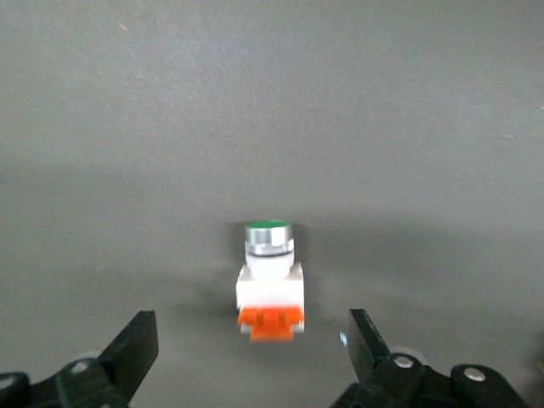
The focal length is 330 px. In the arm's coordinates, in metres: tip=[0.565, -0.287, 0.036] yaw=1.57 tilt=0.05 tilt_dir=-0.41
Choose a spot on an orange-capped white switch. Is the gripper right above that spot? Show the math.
Orange-capped white switch: pixel (270, 280)
Going straight down, the gripper lands at: (256, 315)
Error right in the image ~ 0.008 m
Error up in the image ~ 0.018 m
Image right, in the arm's axes = (cos(yaw), sin(yaw)) = (cos(1.57), sin(1.57)) = (0.001, 1.000)
Image up, in the arm's axes = (-sin(yaw), cos(yaw)) = (-1.000, 0.001)
Move = error right * image right + error up * image up = 0.008 * (0.001, 1.000) + 0.018 * (-1.000, 0.001) = (-0.018, 0.008) m
New position = tip + move = (0.565, -0.287) + (-0.018, 0.008) = (0.547, -0.279) m
Distance to move = sqrt((-0.018)**2 + 0.008**2) = 0.01970 m
Lined up (within 0.02 m)? 0.01970 < 0.02, so yes
